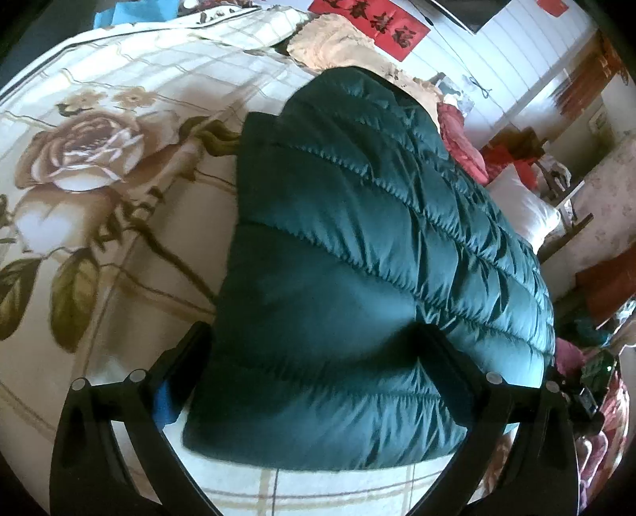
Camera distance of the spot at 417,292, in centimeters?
Approx. 9.8 cm.
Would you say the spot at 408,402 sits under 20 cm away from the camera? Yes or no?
Yes.
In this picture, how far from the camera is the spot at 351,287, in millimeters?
Approx. 86 mm.
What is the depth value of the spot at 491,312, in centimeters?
Approx. 10.9 cm.
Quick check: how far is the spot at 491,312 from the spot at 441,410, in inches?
Approx. 2.4 in.
